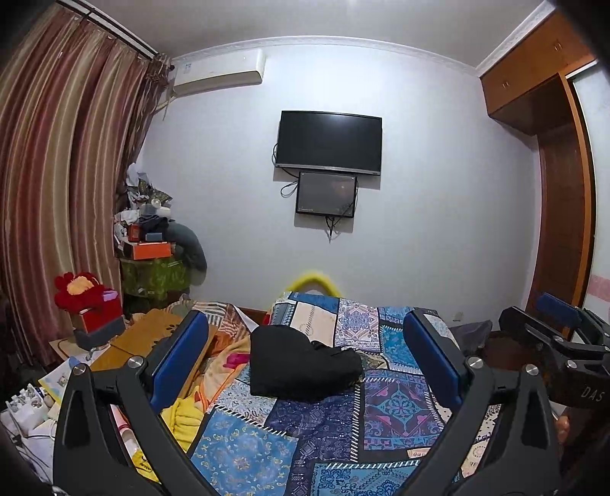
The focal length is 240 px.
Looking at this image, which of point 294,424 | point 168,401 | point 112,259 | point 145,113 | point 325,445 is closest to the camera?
point 168,401

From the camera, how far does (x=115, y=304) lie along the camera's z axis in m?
0.828

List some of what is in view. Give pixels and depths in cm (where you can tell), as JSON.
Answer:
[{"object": "red plush toy", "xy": [82, 292]}, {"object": "blue patchwork-patterned bedspread", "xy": [393, 408], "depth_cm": 41.3}, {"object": "black soft fabric garment", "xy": [301, 366], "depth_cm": 51.1}, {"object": "flat wooden board", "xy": [153, 336], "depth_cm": 68.9}, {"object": "brown wooden wardrobe", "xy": [561, 191]}, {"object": "striped red-and-gold curtain", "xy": [57, 153]}]

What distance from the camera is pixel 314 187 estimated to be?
1529 millimetres

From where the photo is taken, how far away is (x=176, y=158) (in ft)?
5.414

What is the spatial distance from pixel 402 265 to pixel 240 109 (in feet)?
5.667

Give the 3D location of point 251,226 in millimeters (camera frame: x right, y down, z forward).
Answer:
(-397, -144, 1673)

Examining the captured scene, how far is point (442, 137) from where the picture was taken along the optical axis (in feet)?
4.760

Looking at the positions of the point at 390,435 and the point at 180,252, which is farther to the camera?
the point at 180,252

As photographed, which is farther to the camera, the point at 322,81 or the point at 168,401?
the point at 322,81

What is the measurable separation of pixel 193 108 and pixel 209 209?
0.937 metres

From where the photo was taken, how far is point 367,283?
1654 mm

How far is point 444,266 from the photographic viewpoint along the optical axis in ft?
5.166

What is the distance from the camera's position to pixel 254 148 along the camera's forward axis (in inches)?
62.87

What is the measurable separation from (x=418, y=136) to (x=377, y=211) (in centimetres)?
68.1

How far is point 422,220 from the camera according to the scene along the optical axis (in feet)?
5.089

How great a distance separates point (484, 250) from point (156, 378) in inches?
83.22

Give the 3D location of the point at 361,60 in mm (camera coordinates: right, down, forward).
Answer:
(453, -1507, 1422)
